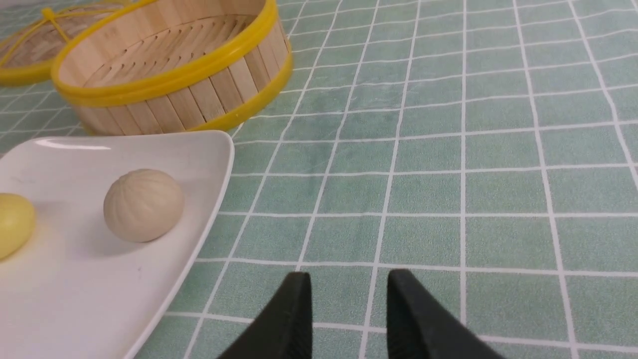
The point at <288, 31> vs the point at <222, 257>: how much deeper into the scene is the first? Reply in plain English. 23.3 cm more distance.
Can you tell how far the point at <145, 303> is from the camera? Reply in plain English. Roughly 27.6 cm.
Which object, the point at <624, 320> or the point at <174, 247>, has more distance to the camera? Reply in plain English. Looks like the point at <174, 247>.
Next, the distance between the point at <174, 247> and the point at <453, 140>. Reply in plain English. Somewhere around 20.9 cm.
